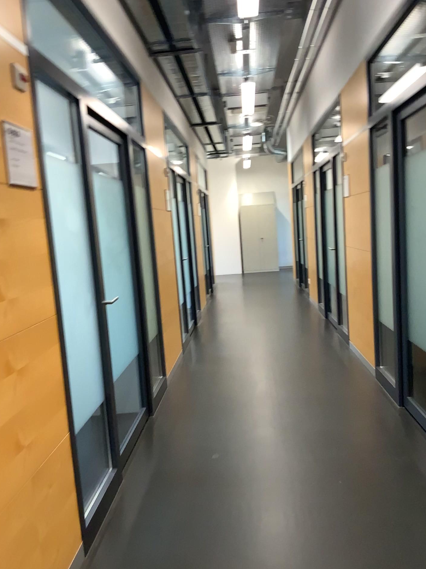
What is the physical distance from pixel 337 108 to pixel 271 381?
261cm

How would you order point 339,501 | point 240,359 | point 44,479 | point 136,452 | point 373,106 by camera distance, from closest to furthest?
point 44,479
point 339,501
point 136,452
point 373,106
point 240,359

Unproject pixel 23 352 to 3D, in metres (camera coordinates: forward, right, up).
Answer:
(1.67, -0.66, -0.24)

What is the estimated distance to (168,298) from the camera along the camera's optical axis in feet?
14.2

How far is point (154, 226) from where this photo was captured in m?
4.13

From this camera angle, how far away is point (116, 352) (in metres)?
3.18

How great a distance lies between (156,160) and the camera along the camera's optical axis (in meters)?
4.21

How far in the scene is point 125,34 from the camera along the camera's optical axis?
377 centimetres

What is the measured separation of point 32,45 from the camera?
6.43ft

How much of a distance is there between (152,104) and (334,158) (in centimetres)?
188

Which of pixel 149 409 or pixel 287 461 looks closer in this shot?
pixel 287 461

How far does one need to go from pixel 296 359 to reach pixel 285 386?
75cm

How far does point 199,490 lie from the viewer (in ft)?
8.32

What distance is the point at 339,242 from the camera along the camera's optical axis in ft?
16.1

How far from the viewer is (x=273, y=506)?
2.35m

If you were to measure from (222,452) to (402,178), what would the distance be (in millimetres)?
2100

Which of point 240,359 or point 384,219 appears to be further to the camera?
point 240,359

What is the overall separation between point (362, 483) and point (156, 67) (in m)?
4.23

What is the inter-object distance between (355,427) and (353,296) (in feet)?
5.35

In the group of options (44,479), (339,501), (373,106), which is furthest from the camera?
(373,106)

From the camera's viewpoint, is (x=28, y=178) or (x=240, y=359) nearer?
(x=28, y=178)

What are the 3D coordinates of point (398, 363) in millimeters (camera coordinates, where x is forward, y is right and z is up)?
(3331, 1282, -550)

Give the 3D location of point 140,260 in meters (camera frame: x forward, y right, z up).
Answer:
(4.03, -0.60, 0.20)
